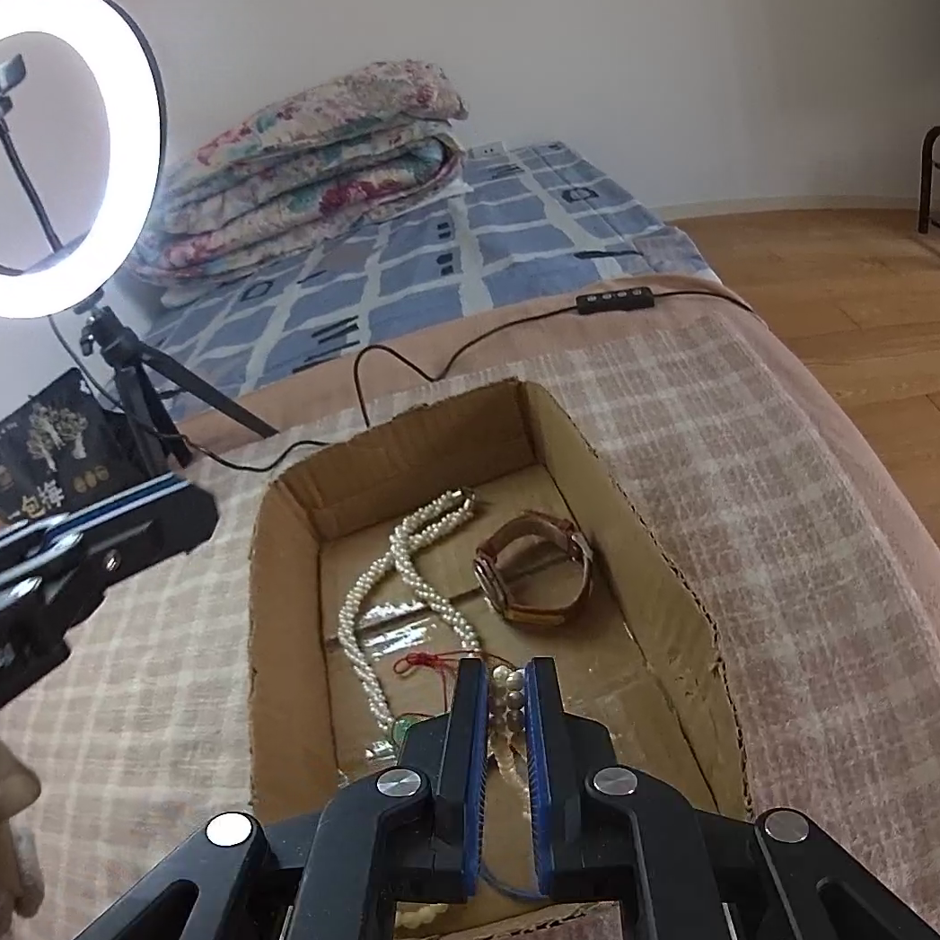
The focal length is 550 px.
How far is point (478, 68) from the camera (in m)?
1.06
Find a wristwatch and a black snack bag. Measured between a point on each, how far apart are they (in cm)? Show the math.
Wristwatch: at (528, 524), depth: about 28.5 cm
Black snack bag: at (59, 452), depth: about 41.8 cm
Gap across the image: about 46.5 cm
Depth gap = 41.8 - 28.5 = 13.3 cm
Total distance = sqrt(gap across the image^2 + depth gap^2) = sqrt(46.5^2 + 13.3^2) = 48.4 cm
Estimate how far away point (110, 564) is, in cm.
11.8
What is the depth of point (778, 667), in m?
0.22
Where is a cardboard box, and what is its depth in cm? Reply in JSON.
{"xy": [638, 663], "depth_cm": 24.1}
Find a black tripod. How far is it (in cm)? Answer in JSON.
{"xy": [124, 350], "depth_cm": 33.6}
